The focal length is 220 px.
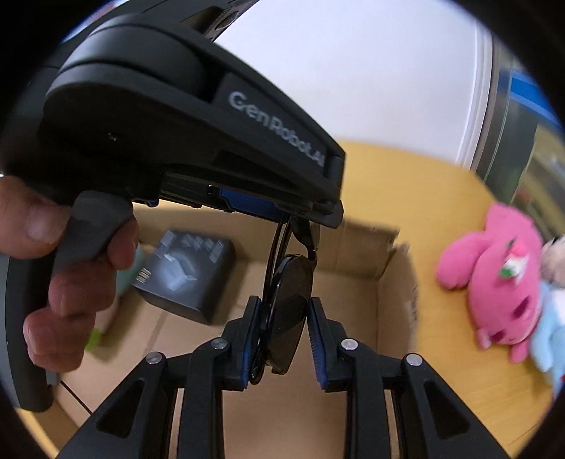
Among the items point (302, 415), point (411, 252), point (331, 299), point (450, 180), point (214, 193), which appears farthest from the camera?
point (450, 180)

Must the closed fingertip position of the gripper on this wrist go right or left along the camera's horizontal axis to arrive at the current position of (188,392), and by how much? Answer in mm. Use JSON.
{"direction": "left", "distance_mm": 28}

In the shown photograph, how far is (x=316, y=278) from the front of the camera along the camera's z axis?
26.8 cm

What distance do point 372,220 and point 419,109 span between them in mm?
483

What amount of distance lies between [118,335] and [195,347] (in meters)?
0.122

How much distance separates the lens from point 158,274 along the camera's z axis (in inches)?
8.86

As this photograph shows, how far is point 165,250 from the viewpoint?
0.250m

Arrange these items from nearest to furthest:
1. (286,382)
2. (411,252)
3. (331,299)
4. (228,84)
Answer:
(228,84)
(286,382)
(331,299)
(411,252)

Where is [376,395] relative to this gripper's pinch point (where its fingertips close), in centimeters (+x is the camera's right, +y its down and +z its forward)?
(2.5, 0.7, -8.3)

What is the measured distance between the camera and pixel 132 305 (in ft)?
0.792

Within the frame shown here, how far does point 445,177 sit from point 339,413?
24.76 inches

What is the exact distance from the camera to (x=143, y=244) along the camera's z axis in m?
0.322

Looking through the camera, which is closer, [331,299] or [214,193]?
[214,193]

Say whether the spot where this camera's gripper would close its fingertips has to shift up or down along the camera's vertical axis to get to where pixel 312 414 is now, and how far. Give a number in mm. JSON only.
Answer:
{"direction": "down", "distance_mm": 126}

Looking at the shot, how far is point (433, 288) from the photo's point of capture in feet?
0.822

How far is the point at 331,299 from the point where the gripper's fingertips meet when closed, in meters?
0.132

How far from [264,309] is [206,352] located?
0.036m

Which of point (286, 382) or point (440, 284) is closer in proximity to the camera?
point (286, 382)

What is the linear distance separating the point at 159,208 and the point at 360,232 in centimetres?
26.3

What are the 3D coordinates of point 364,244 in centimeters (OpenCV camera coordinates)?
(9.2, 0.1, 23.7)

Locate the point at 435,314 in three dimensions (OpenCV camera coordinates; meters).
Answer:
(0.200, 0.093, 0.224)

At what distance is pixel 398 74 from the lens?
1.387 ft

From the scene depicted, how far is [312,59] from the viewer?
45.1 centimetres

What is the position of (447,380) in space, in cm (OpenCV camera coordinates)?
(19.2, 16.0, 16.2)

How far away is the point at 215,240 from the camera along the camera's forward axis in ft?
0.859

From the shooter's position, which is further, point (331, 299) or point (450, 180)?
point (450, 180)

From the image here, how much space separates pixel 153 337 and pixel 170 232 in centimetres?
14.2
